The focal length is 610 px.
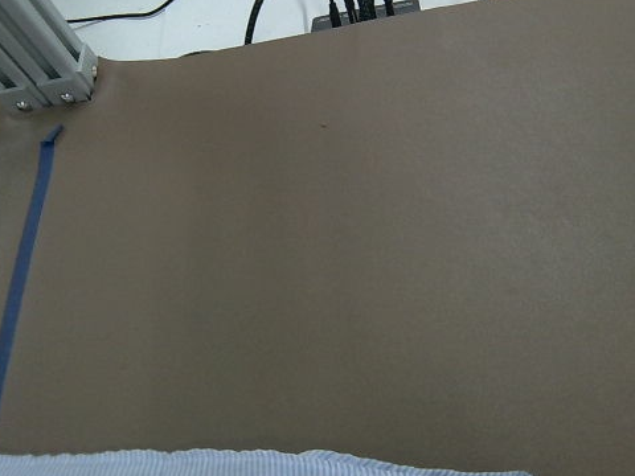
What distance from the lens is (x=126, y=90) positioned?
411 mm

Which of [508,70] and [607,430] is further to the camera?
[508,70]

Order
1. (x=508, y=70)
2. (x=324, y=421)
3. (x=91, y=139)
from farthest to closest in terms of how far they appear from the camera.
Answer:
(x=91, y=139) > (x=508, y=70) > (x=324, y=421)

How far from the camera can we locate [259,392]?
29.7cm

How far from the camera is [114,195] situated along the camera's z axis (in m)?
0.374

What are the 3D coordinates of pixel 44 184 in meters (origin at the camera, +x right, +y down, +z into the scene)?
(-0.174, -0.034, 0.390)

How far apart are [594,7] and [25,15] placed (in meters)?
0.334

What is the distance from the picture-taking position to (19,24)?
1.160 ft

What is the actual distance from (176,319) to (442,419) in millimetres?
144

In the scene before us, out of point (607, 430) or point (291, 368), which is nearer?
point (607, 430)

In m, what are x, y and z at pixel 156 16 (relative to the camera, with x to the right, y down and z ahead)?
(-0.162, -0.224, 0.610)

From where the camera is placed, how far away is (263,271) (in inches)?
12.86

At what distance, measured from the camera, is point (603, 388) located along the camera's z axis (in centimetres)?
26.4

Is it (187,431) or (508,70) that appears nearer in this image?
(187,431)

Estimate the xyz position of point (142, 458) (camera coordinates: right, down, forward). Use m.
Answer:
(-0.083, 0.104, 0.294)

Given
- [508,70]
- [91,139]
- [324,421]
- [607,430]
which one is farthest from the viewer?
[91,139]

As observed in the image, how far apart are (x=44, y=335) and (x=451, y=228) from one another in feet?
0.747

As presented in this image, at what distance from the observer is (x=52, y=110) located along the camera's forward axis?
0.415 m

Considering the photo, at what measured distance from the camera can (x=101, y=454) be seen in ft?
0.981

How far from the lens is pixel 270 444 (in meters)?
0.285

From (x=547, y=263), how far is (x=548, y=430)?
0.078 metres

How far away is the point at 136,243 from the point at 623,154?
0.269 m
